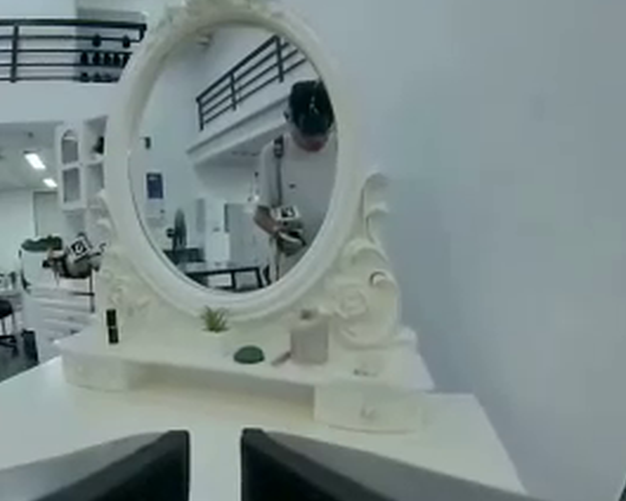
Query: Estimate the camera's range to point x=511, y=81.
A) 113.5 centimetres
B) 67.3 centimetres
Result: B
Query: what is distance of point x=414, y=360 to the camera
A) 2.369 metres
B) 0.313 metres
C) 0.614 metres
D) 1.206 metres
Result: C
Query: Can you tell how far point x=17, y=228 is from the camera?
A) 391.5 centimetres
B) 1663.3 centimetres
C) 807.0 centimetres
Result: A
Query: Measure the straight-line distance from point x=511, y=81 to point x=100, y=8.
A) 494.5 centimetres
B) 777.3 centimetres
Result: A
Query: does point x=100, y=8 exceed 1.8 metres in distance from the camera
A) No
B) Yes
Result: B
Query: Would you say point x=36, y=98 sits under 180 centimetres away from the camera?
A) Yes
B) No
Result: B
